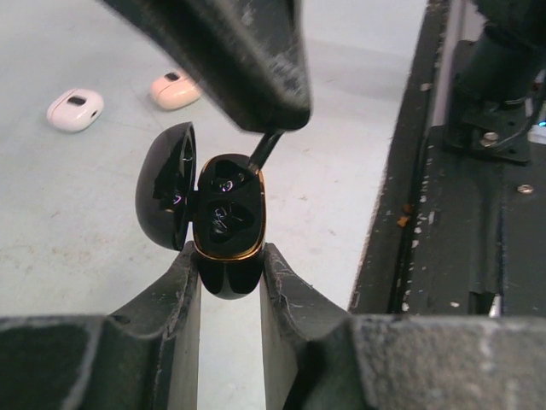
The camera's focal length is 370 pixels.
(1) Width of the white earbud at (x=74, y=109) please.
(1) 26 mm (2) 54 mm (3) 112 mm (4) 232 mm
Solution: 2
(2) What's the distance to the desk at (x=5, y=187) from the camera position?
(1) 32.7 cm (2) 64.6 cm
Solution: 1
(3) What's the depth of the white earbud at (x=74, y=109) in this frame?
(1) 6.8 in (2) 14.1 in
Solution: 2
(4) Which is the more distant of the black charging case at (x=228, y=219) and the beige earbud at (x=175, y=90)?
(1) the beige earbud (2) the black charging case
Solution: 1
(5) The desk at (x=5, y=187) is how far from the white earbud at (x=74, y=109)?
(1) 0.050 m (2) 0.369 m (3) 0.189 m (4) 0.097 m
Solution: 4
